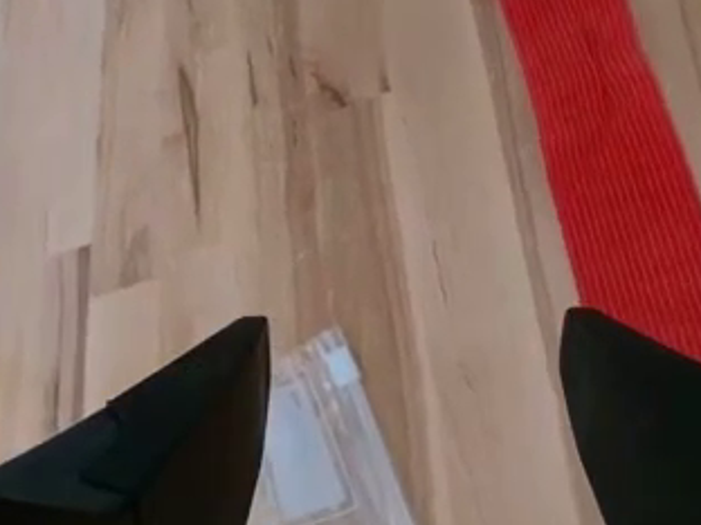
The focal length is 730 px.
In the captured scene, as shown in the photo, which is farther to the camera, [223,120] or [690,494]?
[223,120]

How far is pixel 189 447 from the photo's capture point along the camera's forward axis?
6.9cm

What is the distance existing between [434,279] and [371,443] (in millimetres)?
69

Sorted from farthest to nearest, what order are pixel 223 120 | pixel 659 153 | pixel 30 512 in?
pixel 223 120 > pixel 659 153 > pixel 30 512

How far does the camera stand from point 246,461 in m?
0.089

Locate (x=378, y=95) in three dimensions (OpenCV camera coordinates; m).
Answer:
(0.013, -0.078, 0.337)

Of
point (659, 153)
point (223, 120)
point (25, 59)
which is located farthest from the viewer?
point (25, 59)

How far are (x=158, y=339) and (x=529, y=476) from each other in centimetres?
18.3

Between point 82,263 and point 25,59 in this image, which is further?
point 25,59

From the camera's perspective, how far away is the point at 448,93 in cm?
32.1

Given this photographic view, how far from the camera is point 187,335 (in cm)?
34.3

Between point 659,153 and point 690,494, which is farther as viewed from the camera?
point 659,153

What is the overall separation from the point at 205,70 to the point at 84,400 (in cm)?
18.2

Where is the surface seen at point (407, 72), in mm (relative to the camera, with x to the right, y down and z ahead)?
(26, -88, 333)

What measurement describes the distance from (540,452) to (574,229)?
0.273 feet

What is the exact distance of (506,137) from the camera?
0.990ft

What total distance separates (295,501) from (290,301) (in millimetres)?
84

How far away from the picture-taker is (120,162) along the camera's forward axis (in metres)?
0.399

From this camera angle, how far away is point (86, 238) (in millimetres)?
392

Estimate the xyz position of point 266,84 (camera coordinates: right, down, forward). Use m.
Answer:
(-0.043, -0.092, 0.370)

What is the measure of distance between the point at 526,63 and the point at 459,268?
0.306 ft

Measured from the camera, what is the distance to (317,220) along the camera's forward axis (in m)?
0.331

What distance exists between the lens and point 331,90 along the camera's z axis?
0.350m
